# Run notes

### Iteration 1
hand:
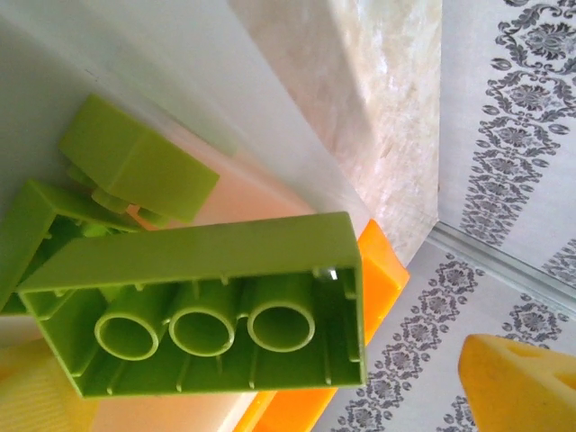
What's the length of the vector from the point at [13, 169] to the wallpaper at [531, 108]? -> about 14.0 inches
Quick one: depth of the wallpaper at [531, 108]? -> about 11.6 inches

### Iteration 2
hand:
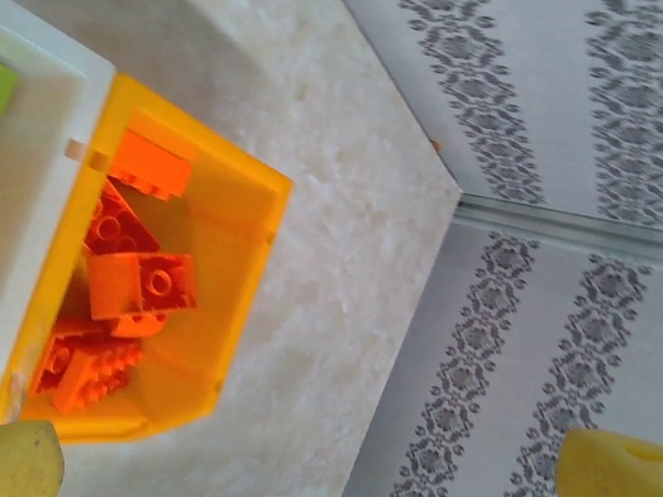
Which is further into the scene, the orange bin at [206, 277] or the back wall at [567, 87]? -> the back wall
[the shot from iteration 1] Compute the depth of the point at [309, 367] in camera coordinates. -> about 3.2 inches
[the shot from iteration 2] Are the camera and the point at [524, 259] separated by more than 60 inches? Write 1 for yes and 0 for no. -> 0
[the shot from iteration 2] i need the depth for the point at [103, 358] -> about 10.0 inches
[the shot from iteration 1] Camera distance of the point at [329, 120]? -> about 8.2 inches
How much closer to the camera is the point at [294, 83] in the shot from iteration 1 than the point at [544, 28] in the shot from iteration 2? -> 8.0 inches
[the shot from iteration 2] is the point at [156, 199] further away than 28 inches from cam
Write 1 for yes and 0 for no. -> 0
